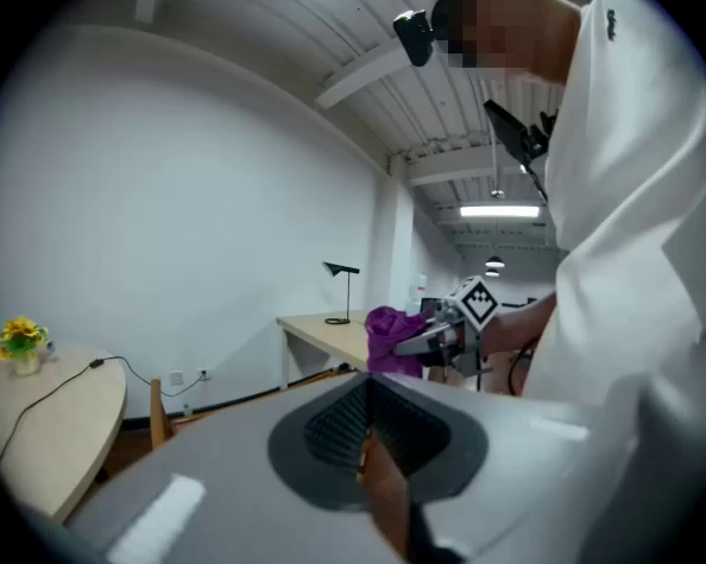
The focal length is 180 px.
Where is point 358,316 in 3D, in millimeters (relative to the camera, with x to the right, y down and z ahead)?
(47, 303, 1552)

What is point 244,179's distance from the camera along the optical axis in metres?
0.98

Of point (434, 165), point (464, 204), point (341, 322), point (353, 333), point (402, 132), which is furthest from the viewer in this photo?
point (464, 204)

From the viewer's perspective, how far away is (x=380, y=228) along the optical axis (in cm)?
202.2

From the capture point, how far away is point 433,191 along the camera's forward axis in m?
2.69

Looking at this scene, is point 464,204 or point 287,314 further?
point 464,204

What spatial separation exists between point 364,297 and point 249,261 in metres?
1.24

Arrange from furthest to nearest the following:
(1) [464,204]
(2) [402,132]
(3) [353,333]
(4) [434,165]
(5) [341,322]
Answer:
(1) [464,204], (4) [434,165], (2) [402,132], (5) [341,322], (3) [353,333]

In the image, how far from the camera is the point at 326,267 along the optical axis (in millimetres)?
1217

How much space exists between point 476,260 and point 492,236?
2.854ft

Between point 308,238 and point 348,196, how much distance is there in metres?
0.64

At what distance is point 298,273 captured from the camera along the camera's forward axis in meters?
1.36

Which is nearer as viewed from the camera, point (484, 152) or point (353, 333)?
point (353, 333)

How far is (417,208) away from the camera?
270.6cm

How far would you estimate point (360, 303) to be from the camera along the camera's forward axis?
1930 mm

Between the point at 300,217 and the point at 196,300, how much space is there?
0.92 m

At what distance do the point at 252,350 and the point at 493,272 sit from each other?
544.1 cm

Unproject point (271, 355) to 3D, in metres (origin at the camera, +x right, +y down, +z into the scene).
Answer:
(-0.619, 0.558, 1.237)

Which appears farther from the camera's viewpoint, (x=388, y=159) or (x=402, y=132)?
(x=388, y=159)

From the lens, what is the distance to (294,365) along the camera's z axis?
1361 millimetres

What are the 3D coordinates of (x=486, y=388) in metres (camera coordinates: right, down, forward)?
(1.459, 1.164, 1.503)

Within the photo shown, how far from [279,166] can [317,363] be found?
1.66 m

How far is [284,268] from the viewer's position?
1277 millimetres
